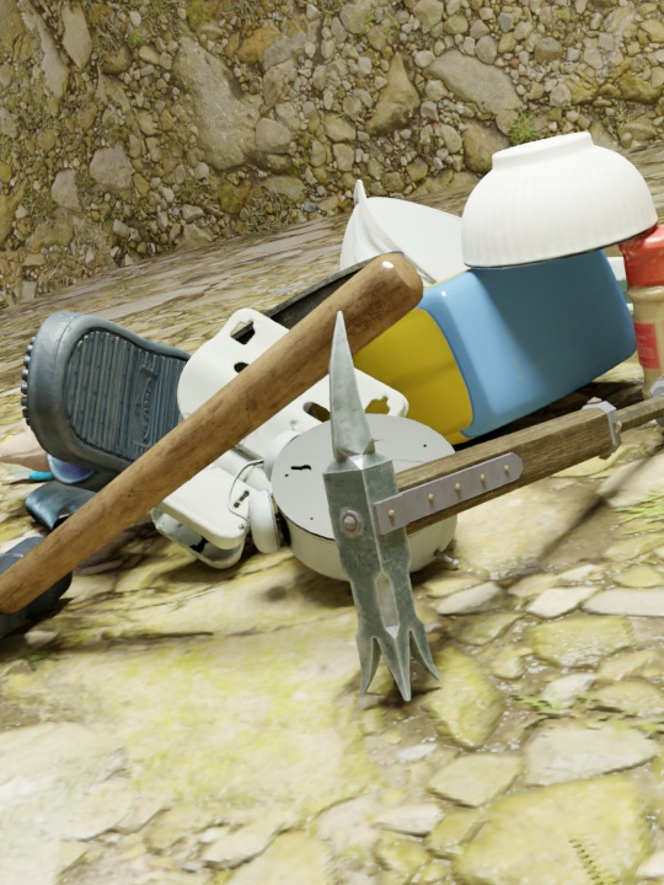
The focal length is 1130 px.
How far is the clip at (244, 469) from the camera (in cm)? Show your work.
Opposite edges: (380, 381), (207, 565)
Physical span: about 14.9 cm
Span in the image = sqrt((380 - 207)^2 + (565 - 381)^2) = 253 px
Depth = focal length * physical span / span in the image = 1130 * 14.9 / 253 = 66.5 cm
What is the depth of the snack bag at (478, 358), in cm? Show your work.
Opposite edges: (357, 367), (603, 250)
Physical span: about 19.2 cm
Span in the image = sqrt((603 - 357)^2 + (367 - 250)^2) = 272 px
Depth = focal length * physical span / span in the image = 1130 * 19.2 / 272 = 79.8 cm
